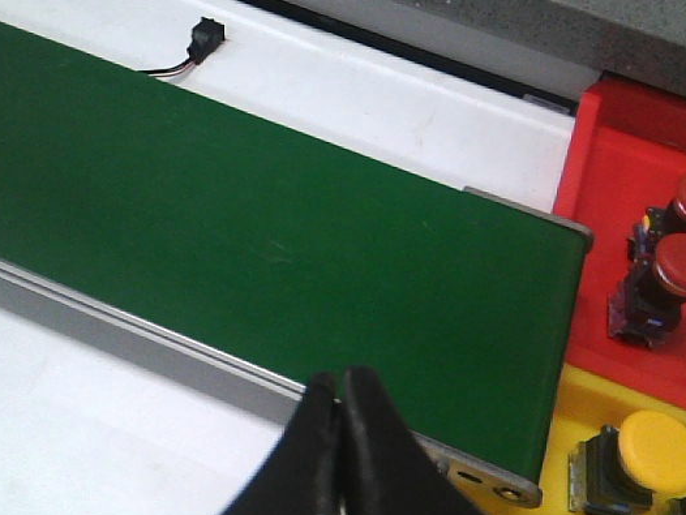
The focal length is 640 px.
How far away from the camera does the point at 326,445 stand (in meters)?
0.09

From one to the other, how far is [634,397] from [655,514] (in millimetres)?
64

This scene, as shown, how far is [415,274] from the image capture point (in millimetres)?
348

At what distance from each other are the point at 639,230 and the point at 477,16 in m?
0.19

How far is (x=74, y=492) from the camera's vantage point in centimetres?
33.8

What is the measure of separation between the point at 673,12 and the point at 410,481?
47.5cm

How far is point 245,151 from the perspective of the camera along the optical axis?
0.38 m

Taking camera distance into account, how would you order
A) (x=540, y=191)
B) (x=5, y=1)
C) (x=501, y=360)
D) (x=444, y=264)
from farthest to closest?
(x=5, y=1) → (x=540, y=191) → (x=444, y=264) → (x=501, y=360)

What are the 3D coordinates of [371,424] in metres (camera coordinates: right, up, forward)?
(0.004, -0.024, 0.093)

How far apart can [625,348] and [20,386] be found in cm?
36.3

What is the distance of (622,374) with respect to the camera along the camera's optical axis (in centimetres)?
37.0

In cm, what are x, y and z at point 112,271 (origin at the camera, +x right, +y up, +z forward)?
(-11.8, -0.7, 33.0)

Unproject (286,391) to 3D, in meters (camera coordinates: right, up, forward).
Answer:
(-0.028, -0.065, 0.313)

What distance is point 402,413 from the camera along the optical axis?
0.31m

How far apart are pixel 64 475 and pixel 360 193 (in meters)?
0.22

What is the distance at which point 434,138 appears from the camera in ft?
1.61

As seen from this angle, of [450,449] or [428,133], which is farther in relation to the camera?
[428,133]

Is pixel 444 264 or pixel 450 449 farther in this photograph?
pixel 444 264

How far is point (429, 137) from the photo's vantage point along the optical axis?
49.1 cm

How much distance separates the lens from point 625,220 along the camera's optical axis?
465 mm

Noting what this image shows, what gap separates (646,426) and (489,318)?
8.6 centimetres

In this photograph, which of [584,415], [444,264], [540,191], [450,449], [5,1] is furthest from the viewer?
[5,1]
